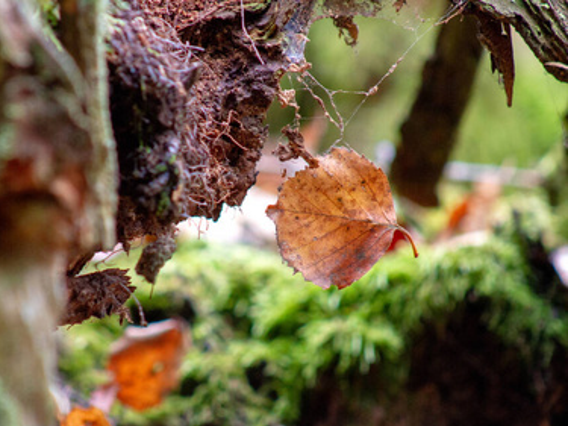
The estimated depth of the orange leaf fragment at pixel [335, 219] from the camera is 28.4 centimetres.
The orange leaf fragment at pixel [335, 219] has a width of 4.2 centimetres.
